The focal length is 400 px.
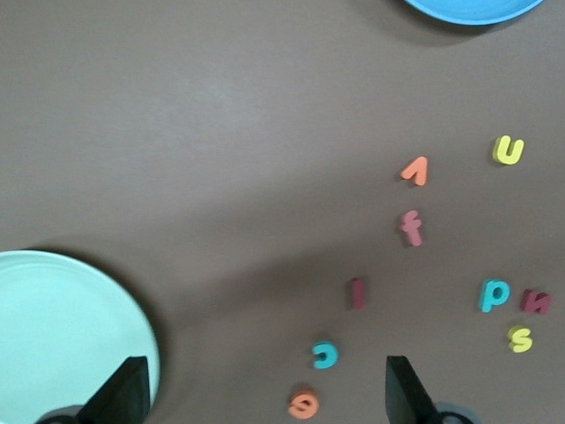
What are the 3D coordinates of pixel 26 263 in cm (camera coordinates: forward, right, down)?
(32.8, -20.7, 4.2)

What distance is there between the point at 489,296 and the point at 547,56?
0.23m

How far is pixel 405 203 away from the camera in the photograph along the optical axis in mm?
361

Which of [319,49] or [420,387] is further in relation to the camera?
[319,49]

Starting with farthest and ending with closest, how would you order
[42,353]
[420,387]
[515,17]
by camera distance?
[42,353], [515,17], [420,387]

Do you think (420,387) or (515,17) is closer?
(420,387)

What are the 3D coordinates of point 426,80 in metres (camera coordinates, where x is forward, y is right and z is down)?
(0.347, 0.127, -0.116)

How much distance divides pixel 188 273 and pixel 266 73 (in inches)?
7.26

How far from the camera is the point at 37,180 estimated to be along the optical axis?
33.5 cm

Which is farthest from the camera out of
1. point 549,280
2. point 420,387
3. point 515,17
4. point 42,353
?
point 549,280

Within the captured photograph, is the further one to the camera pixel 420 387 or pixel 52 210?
pixel 52 210

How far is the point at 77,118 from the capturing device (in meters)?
0.33

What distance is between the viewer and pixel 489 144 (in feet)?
1.18

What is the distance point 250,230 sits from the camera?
13.95 inches

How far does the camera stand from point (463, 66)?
347 millimetres

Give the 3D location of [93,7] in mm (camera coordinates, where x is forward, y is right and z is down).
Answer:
(319, -149, -162)

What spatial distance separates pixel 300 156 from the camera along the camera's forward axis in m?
0.35

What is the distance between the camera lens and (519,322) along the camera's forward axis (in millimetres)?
387

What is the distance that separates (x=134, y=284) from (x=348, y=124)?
0.765 feet

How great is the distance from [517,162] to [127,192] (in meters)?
0.35

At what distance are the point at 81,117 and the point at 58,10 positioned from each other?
0.08m

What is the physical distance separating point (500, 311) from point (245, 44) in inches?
13.51

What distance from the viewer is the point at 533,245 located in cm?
37.6
